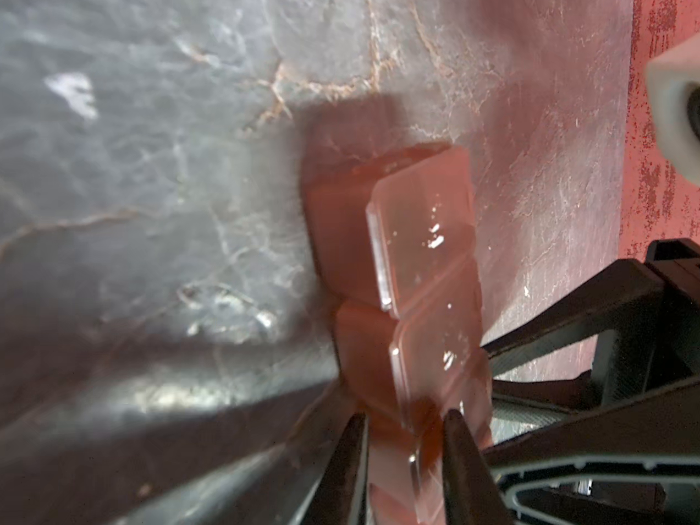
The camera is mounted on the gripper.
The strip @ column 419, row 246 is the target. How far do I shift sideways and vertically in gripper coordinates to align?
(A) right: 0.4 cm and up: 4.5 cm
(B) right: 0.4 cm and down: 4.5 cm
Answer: A
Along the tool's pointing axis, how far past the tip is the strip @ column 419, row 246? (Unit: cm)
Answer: 1.2 cm
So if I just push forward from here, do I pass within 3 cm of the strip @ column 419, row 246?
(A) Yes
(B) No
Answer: B
